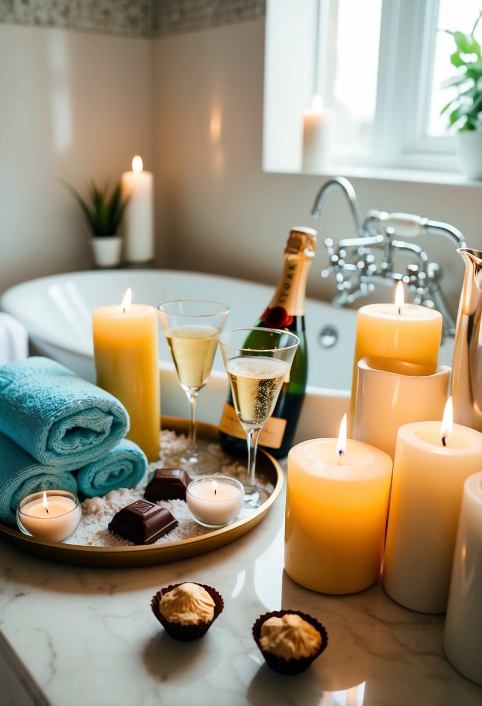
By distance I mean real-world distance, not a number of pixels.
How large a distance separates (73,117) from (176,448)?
4.78ft

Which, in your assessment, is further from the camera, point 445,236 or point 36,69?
point 36,69

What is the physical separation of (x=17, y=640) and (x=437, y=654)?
36 centimetres

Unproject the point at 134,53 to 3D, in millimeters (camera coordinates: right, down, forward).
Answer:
(-348, -978, 2086)

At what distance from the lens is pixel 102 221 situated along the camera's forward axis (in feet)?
6.64

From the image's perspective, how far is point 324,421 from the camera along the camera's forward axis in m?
0.91

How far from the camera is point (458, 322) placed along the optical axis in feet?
2.17

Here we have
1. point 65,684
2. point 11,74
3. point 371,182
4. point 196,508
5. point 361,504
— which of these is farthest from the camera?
point 11,74

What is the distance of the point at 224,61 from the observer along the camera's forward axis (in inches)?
73.5

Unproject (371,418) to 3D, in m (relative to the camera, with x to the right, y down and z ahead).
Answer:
(0.14, 0.07, 0.67)

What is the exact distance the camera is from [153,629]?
56cm

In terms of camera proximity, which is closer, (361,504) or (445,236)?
(361,504)

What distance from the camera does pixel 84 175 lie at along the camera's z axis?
6.78 ft

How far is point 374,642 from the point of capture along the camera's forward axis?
553mm

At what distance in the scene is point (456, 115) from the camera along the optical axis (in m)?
1.45

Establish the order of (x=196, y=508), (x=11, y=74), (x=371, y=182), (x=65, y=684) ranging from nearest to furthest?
(x=65, y=684), (x=196, y=508), (x=371, y=182), (x=11, y=74)

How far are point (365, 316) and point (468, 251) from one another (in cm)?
13

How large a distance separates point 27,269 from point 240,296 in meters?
0.71

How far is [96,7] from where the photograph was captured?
1.96 meters

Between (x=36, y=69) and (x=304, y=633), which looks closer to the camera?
(x=304, y=633)

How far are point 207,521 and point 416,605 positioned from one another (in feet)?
0.76

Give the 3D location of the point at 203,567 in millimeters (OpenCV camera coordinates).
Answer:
(-39, 219, 653)

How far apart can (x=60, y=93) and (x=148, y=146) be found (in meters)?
0.36
